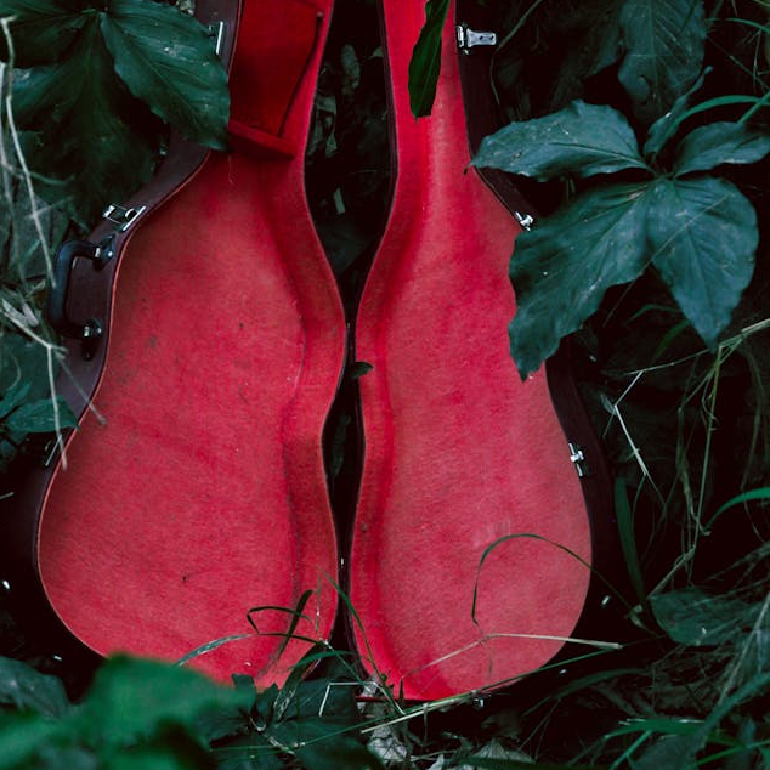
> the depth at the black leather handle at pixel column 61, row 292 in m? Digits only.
2.10
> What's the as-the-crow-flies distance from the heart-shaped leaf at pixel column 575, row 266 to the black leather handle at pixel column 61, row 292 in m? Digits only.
0.59
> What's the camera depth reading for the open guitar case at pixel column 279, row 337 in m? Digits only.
2.28
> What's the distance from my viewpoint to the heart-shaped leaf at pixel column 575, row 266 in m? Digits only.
1.92
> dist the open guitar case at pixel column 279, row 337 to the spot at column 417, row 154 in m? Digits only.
0.28
